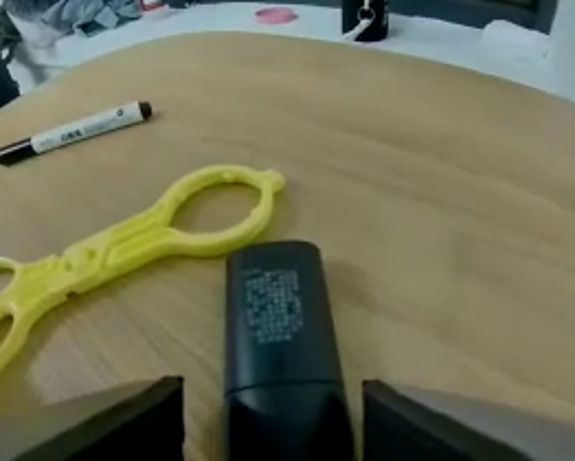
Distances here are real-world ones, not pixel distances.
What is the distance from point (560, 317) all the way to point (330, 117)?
0.18 m

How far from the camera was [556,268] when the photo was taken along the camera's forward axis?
0.448 ft

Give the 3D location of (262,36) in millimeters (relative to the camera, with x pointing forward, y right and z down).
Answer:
(366, -29, -236)

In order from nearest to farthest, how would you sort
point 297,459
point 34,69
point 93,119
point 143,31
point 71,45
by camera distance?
1. point 297,459
2. point 93,119
3. point 143,31
4. point 71,45
5. point 34,69

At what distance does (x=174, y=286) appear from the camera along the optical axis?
146 mm

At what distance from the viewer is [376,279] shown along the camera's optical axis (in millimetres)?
142

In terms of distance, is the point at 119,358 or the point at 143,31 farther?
the point at 143,31

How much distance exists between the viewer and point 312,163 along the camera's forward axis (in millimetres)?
197

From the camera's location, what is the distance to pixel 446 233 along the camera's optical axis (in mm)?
156

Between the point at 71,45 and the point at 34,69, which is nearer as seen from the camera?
the point at 71,45

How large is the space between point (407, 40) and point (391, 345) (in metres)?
0.56

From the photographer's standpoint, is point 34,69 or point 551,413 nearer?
point 551,413

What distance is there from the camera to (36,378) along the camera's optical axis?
4.62 inches

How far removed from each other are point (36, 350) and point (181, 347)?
0.07 m

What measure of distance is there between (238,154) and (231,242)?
76 millimetres

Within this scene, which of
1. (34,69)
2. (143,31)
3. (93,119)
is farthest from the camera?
(34,69)

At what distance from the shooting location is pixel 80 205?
190 mm

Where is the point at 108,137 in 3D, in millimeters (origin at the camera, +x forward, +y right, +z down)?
(242, -145, -76)

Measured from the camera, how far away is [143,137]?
234mm

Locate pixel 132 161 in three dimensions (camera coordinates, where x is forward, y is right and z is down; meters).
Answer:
(0.215, -0.108, -0.048)

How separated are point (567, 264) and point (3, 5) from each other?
1.30m

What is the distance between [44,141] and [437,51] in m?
0.55

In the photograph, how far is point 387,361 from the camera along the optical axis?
0.391ft
